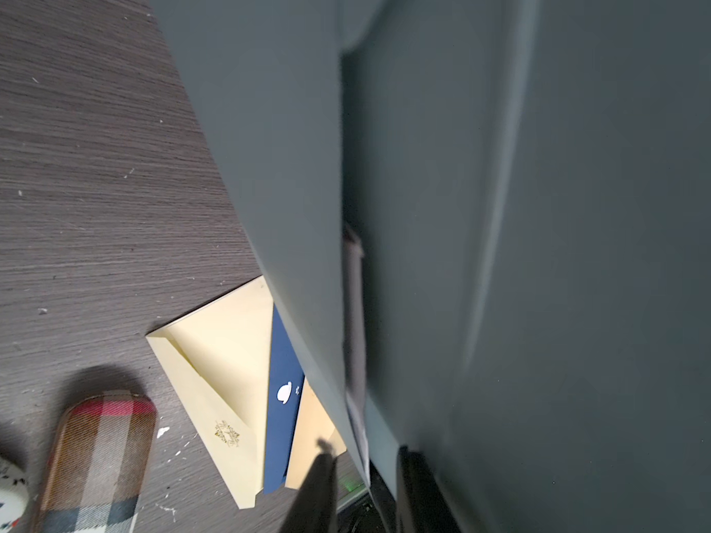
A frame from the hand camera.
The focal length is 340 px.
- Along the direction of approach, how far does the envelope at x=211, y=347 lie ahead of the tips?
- 18.7 cm
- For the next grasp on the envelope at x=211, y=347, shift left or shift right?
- left
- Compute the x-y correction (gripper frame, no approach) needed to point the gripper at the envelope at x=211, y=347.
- left 13.5 cm / down 10.2 cm
